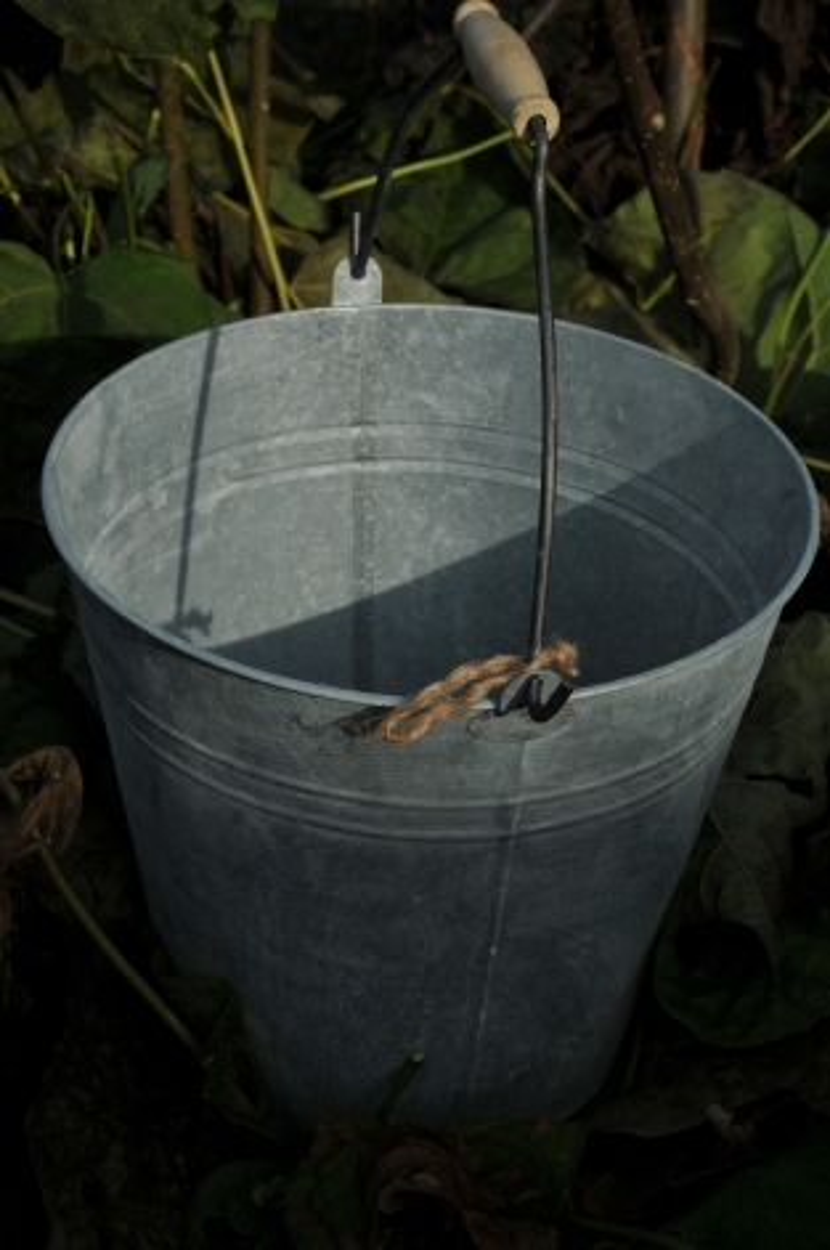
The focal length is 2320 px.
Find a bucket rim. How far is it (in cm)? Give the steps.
Location: (385, 696)
Endpoints: (46, 510), (815, 516)
Size in the image = sqrt((815 - 46)^2 + (516 - 510)^2) = 769 px
Real size ≈ 26.3 cm
Distance from the camera = focal length * real size / size in the image = 2320 * 26.3 / 769 = 79.3 cm
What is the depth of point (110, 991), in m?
0.973
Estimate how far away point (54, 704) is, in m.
1.043
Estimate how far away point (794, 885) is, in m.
1.003
